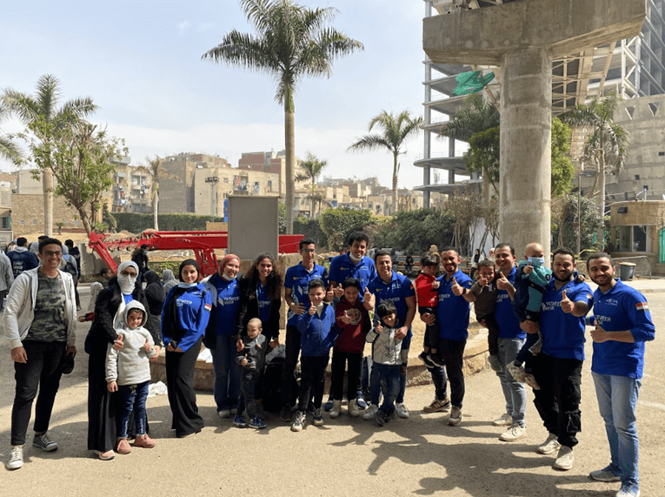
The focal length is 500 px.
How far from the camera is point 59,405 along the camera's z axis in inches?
218

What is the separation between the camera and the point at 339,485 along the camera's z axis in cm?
370

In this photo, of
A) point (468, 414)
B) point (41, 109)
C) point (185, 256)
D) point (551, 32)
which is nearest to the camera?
point (468, 414)

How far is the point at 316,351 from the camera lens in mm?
4887

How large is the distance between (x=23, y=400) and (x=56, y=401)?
5.62ft

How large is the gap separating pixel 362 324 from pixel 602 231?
86.6 feet

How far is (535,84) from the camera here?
32.4 ft

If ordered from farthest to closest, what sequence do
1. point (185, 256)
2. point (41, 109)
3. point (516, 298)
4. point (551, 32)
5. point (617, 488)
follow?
point (185, 256) > point (41, 109) > point (551, 32) > point (516, 298) > point (617, 488)

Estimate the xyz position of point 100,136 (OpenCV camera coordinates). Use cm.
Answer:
(-798, -386, 1712)

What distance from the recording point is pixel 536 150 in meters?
9.97

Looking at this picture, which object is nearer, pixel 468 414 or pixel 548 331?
pixel 548 331

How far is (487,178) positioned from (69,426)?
2381cm

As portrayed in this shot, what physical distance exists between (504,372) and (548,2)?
312 inches

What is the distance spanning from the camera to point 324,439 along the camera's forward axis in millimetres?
4547

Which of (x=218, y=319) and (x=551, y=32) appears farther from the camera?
(x=551, y=32)

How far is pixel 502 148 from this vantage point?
1045 cm

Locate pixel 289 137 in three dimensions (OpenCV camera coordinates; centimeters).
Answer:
(-177, -449, 2027)

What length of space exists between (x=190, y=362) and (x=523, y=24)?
9010mm

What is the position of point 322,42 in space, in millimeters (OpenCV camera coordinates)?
(-387, -8337, 20156)

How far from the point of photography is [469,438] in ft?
15.1

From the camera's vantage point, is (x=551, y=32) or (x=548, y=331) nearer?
(x=548, y=331)

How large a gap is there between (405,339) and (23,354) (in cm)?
338

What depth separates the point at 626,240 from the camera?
27172 millimetres
